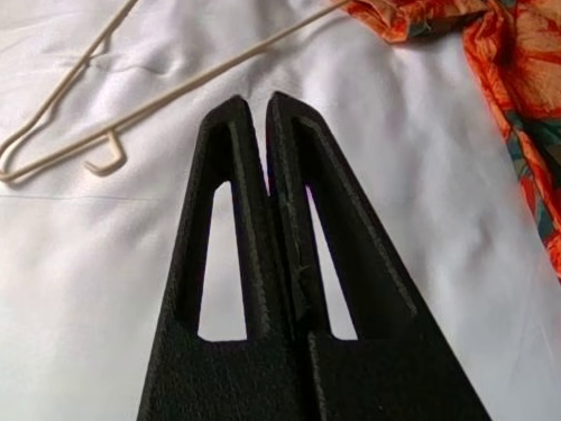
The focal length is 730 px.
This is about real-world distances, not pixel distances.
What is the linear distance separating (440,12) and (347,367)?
0.430 meters

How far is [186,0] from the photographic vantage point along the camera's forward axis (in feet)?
1.572

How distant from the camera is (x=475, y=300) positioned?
36.4cm

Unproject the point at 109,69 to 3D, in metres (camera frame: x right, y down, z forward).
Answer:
(-0.106, -0.087, 0.431)

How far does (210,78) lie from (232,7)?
72mm

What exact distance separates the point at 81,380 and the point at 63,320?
0.100ft

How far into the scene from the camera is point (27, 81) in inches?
16.55

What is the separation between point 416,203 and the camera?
0.395 meters

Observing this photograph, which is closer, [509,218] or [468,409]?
[468,409]

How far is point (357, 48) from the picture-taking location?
473 millimetres

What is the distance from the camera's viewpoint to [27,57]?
0.433 m

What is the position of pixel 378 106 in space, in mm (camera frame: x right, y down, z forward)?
(57, -63, 439)

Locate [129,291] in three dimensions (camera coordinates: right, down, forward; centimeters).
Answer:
(-7.3, 3.9, 34.3)

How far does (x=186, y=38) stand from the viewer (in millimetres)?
455

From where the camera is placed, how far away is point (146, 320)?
1.099 ft

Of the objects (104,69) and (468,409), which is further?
(104,69)

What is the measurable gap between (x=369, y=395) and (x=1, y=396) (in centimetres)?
26.7

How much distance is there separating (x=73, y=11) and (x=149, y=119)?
115 mm

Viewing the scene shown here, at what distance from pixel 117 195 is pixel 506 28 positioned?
0.921 feet

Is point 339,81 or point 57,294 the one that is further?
point 339,81

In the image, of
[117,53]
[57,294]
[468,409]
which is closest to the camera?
[468,409]

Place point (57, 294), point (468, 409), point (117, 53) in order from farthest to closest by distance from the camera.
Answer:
point (117, 53)
point (57, 294)
point (468, 409)

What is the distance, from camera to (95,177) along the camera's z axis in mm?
380
